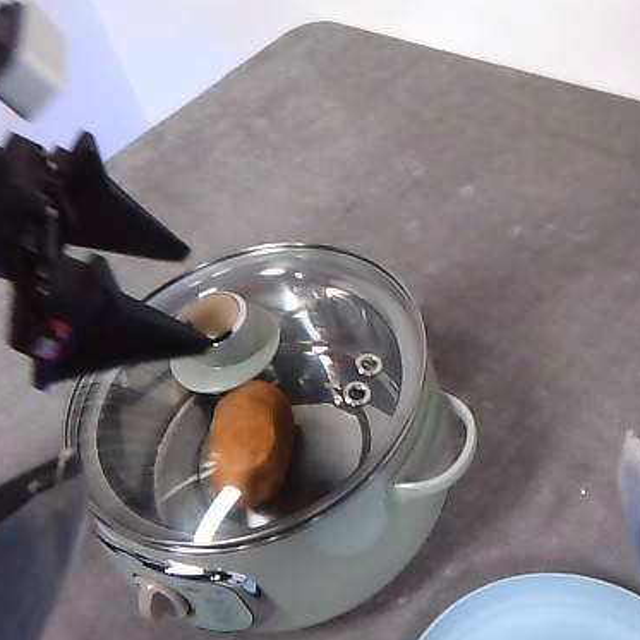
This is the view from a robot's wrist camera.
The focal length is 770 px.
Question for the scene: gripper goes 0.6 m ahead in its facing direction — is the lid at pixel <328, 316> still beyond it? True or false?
False
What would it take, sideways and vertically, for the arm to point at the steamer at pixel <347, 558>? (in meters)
0.007 left, 0.222 down
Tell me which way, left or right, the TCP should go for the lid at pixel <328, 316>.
left
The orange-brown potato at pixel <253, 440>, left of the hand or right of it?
left
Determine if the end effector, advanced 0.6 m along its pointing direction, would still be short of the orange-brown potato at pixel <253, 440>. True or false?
False
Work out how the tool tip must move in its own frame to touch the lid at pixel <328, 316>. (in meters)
0.022 left, 0.128 down, 0.414 forward
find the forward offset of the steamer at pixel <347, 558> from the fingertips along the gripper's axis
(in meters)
0.259
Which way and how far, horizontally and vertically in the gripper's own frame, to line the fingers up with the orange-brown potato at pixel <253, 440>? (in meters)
0.069 left, 0.179 down
